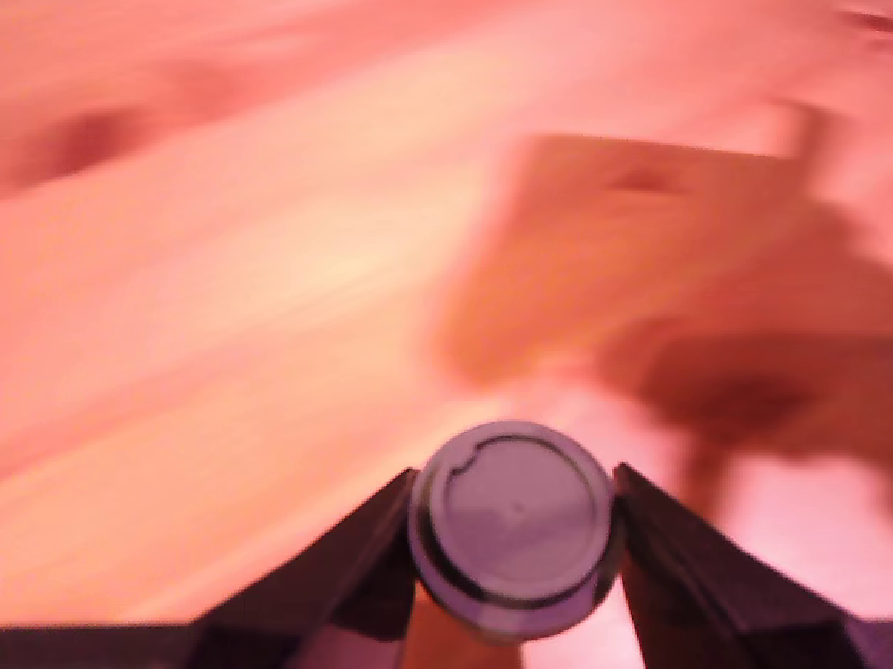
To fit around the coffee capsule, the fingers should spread 32 mm.
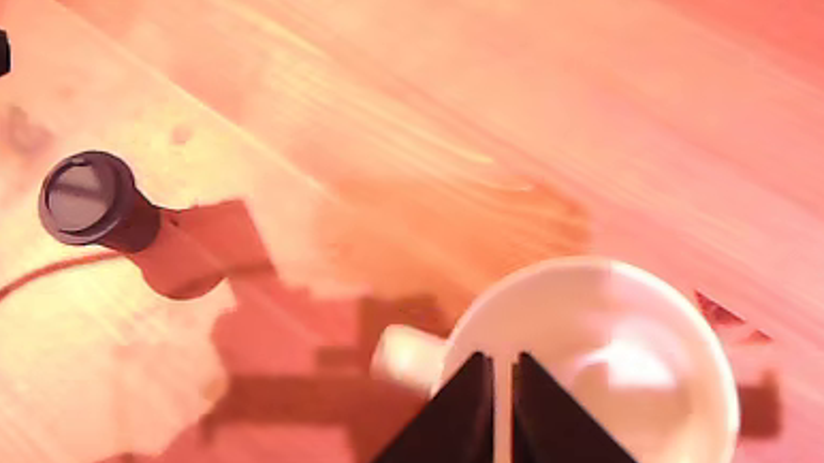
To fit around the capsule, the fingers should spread 45 mm.
